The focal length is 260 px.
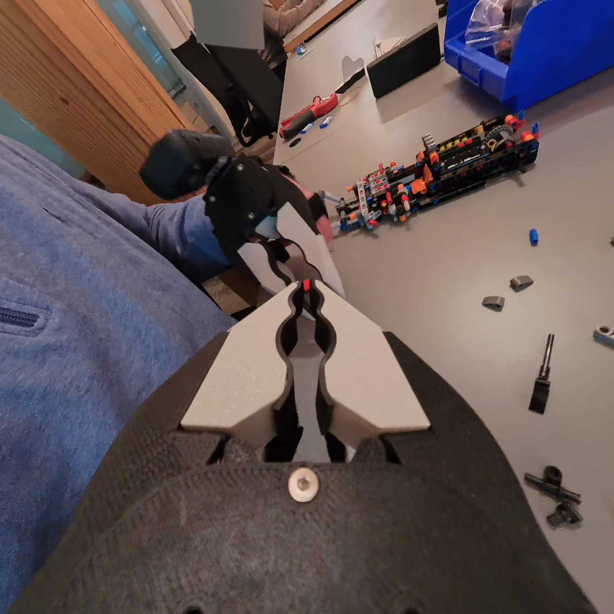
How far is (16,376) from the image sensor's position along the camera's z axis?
180 mm

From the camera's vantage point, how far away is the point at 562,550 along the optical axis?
0.140m

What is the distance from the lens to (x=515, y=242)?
0.242m

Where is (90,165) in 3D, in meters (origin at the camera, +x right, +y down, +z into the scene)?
(-0.431, -0.281, 0.512)

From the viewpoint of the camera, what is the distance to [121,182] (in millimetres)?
542

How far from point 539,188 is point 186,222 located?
0.428m

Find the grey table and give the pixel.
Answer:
(415,282)

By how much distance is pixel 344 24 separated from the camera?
1.094m

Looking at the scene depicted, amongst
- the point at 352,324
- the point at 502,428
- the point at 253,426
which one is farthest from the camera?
the point at 502,428

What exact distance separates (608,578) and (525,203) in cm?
28.0

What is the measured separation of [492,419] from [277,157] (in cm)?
69.1

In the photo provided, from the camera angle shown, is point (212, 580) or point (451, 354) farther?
point (451, 354)

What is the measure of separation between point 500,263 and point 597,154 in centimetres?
14.5

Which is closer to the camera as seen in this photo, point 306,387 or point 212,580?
point 212,580

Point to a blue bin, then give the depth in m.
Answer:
(531, 66), 0.283 m

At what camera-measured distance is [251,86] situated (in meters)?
0.821

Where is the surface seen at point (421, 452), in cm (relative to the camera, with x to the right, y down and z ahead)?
(2.6, 3.3, 5.9)

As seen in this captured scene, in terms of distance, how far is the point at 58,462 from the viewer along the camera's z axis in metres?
0.175

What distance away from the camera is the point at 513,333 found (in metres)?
0.204

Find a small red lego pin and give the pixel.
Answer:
(306, 287)
